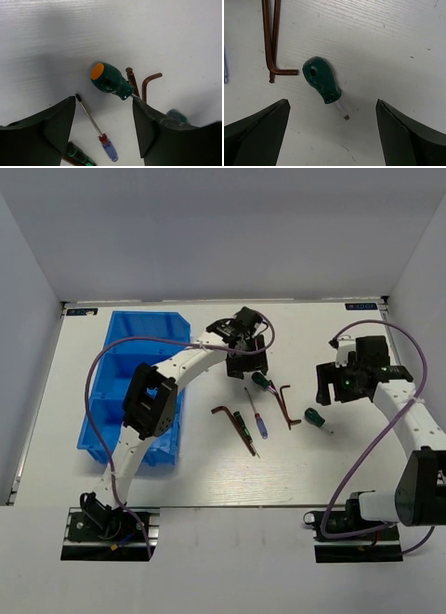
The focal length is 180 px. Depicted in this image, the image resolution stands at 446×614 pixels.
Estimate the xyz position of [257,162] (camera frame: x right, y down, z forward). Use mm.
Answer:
(-40, 41, 95)

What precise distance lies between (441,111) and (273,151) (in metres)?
0.219

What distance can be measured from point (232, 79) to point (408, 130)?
0.260 metres

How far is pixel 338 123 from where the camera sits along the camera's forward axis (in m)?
0.266

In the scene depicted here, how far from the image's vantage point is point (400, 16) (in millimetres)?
215

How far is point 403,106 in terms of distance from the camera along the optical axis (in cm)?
24.5

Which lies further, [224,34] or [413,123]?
[224,34]

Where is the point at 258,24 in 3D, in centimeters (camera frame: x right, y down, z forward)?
(-9.9, -7.6, 24.0)

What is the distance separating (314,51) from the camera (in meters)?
0.241

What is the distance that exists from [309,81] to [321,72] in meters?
0.019

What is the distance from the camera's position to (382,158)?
272 millimetres

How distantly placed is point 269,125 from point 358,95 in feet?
0.512

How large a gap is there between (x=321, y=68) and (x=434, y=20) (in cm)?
14.4

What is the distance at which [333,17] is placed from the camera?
0.225m

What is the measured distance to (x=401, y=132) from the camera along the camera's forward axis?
0.091m

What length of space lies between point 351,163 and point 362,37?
7.44 inches

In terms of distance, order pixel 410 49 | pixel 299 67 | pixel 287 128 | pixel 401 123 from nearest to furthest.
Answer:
pixel 401 123 < pixel 410 49 < pixel 299 67 < pixel 287 128

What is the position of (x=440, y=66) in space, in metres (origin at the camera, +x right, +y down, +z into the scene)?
(0.131, -0.021, 0.224)

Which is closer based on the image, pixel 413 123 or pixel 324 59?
pixel 413 123

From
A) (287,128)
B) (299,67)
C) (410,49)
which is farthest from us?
(287,128)

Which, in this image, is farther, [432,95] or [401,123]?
[432,95]

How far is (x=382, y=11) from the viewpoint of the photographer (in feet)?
0.708

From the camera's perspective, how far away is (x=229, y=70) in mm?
265
